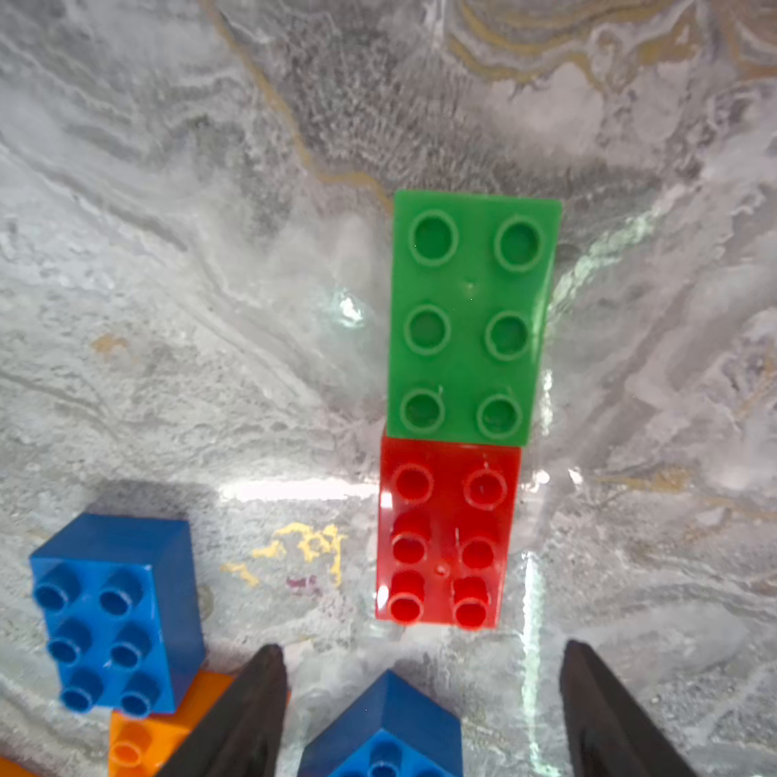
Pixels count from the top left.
- Up or down in image to aim the jaws at the green studded plastic brick at (476,246): Up
- axial distance tip to the blue brick at (112,571): 2.5 cm
- forward gap from fingertips along the approach axis to the green studded plastic brick at (476,246): 2.9 cm
- the green studded plastic brick at (476,246) lateral offset relative to the gripper: Right 1.0 cm
- left or right from the fingertips to the blue brick at (112,571): Left
